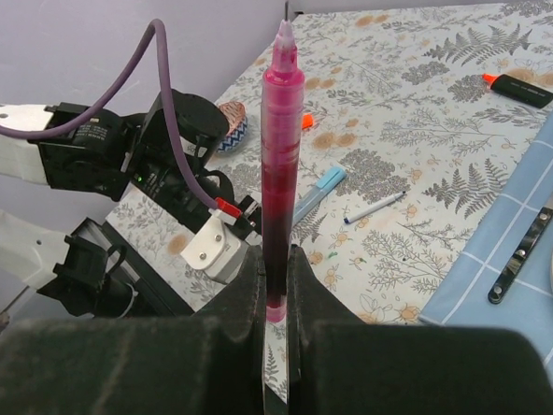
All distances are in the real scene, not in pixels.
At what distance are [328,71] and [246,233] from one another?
0.530 metres

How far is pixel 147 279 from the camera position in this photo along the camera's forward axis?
24.07 inches

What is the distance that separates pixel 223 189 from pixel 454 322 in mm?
264

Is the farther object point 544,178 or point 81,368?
point 544,178

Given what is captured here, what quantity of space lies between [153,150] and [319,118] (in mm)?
371

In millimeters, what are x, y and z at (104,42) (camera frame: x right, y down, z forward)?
(-339, -325, 722)

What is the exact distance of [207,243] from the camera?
1.024 ft

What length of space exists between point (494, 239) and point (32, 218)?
0.811 metres

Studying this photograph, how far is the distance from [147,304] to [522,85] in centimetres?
62.0

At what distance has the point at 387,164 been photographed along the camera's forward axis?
20.32 inches

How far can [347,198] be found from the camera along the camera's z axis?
20.27 inches

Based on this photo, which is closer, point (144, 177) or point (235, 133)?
point (144, 177)

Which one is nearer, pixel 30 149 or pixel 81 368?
pixel 81 368

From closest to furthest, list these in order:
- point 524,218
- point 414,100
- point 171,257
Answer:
point 524,218, point 414,100, point 171,257

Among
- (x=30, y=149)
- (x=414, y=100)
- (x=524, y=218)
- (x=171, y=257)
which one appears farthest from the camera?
(x=171, y=257)

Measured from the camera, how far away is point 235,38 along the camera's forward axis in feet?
2.952

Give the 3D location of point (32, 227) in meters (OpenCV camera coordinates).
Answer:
(-0.311, 0.025, 0.468)

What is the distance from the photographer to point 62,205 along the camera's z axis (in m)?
0.775

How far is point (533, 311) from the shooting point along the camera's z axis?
0.328 m

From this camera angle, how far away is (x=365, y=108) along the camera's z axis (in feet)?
1.999

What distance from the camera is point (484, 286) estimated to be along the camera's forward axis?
36.0 centimetres

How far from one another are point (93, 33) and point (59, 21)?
58mm

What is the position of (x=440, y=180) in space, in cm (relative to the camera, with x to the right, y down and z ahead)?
(20.8, -3.4, 46.1)
